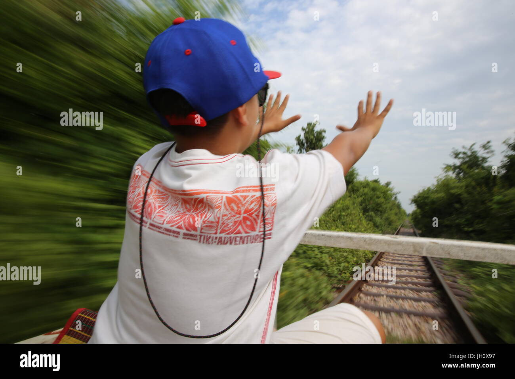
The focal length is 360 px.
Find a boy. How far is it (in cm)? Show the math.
Pixel: (223, 205)
Edges: (218, 342), (231, 25)
Size in the image = sqrt((231 - 218)**2 + (342 - 25)**2) = 317 px
Actual size ~ 48.3 cm
Depth = focal length * actual size / size in the image = 360 * 48.3 / 317 = 54.9 cm
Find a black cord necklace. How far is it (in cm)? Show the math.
Pixel: (141, 250)
Edges: (175, 332), (263, 113)
Size in the image = sqrt((263 - 175)**2 + (332 - 113)**2) = 236 px
Actual size ~ 35.8 cm
Depth = focal length * actual size / size in the image = 360 * 35.8 / 236 = 54.6 cm
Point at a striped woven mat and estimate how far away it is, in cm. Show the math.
Pixel: (78, 327)
Edges: (54, 343), (94, 311)
Size in the image = sqrt((94 - 54)**2 + (343 - 311)**2) = 51 px
Actual size ~ 10.0 cm
Depth = focal length * actual size / size in the image = 360 * 10.0 / 51 = 70.6 cm
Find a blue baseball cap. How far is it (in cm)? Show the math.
Pixel: (205, 66)
Edges: (147, 52), (278, 77)
Size in the image = sqrt((278 - 147)**2 + (77 - 52)**2) = 133 px
Actual size ~ 20.4 cm
Depth = focal length * actual size / size in the image = 360 * 20.4 / 133 = 55.2 cm
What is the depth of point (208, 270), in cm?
51.1
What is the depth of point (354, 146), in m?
0.599
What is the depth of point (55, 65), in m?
0.884
